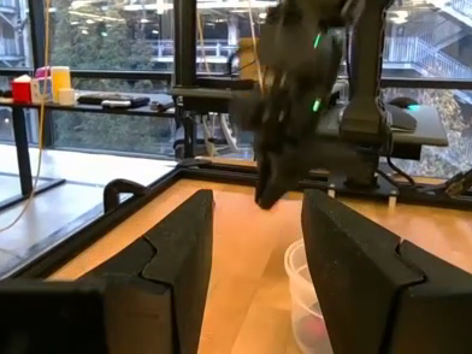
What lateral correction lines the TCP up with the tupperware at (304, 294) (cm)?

5.4 right

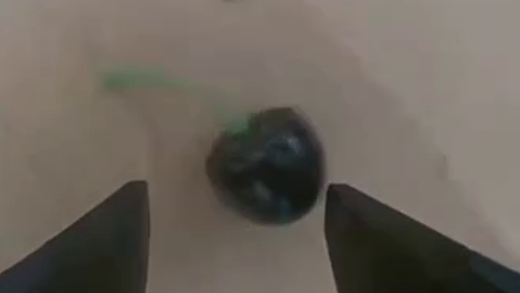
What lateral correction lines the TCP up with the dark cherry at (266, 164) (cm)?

0.6 right

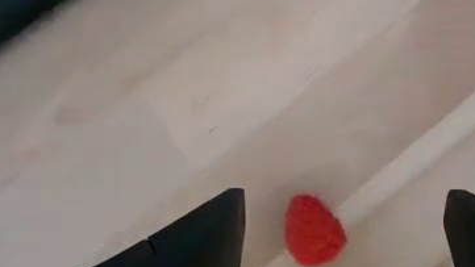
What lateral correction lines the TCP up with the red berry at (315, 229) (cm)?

0.4 left

